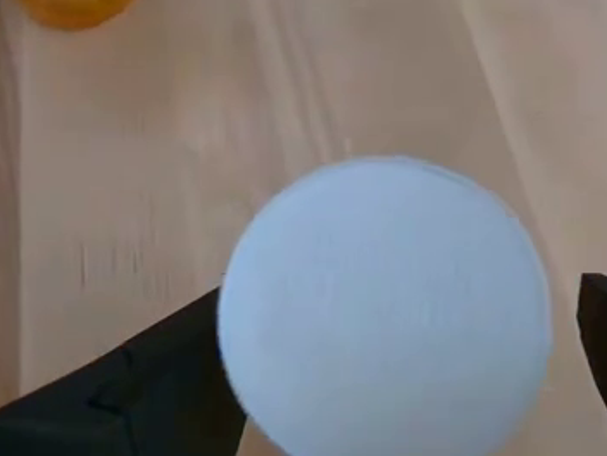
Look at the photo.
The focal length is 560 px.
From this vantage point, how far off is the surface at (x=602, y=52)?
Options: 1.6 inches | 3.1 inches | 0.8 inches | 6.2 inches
6.2 inches
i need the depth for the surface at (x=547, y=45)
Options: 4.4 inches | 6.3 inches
6.3 inches
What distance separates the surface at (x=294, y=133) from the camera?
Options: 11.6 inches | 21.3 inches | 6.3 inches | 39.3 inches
6.3 inches
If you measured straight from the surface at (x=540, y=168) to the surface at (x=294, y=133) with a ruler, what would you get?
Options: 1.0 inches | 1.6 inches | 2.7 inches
2.7 inches
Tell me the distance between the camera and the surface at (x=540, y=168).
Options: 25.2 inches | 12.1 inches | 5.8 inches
5.8 inches
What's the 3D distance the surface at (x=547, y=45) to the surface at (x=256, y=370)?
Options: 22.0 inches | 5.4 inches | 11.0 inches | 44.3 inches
5.4 inches
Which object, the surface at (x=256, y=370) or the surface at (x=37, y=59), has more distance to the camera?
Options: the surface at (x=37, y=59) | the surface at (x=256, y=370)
the surface at (x=37, y=59)
